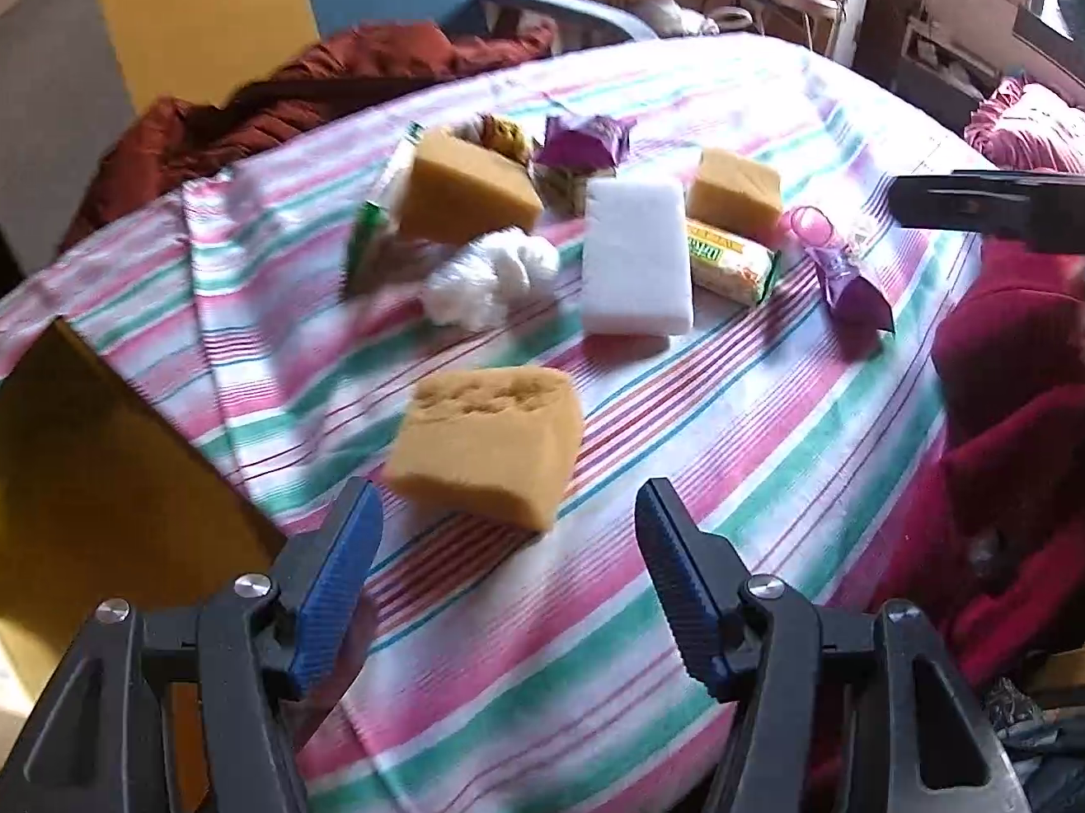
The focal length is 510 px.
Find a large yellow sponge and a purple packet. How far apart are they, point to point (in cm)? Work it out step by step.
Large yellow sponge: at (488, 442), depth ≈ 18.5 cm
Purple packet: at (580, 145), depth ≈ 30.2 cm
Difference across the image ≈ 17.3 cm
Depth difference = 30.2 - 18.5 = 11.7 cm
Straight-line distance = √(difference across the image² + depth difference²) = √(17.3² + 11.7²) = 20.9 cm
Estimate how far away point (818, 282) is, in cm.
28.4
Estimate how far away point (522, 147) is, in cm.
33.8
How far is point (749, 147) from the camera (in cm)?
39.9
